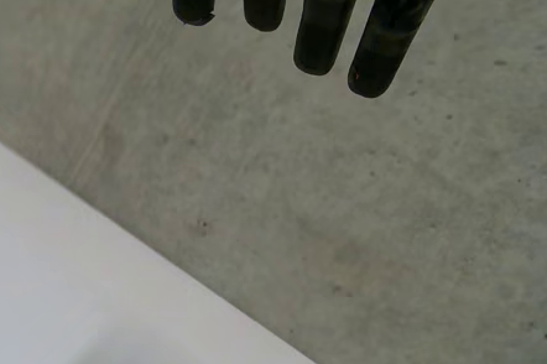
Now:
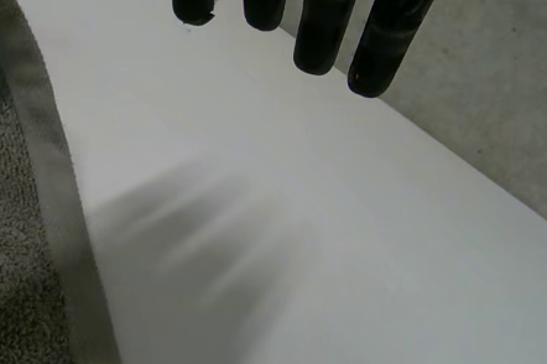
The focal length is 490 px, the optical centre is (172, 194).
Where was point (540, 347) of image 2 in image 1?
out of view
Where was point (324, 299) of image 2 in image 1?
out of view
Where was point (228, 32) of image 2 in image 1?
[74, 259]
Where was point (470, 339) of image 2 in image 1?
out of view
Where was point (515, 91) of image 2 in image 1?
[309, 284]
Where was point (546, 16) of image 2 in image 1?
[320, 231]
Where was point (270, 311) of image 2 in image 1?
out of view
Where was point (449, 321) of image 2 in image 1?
out of view
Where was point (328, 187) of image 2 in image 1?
out of view
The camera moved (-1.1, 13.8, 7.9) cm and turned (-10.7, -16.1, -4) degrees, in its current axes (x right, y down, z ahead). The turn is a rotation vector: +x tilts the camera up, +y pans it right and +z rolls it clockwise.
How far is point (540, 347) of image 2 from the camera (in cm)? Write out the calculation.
Match in image 1: out of view, so can't triangulate
Depth ~ 32.5 cm
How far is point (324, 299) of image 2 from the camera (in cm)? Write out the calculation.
Match in image 1: out of view, so can't triangulate
Depth ~ 25.9 cm
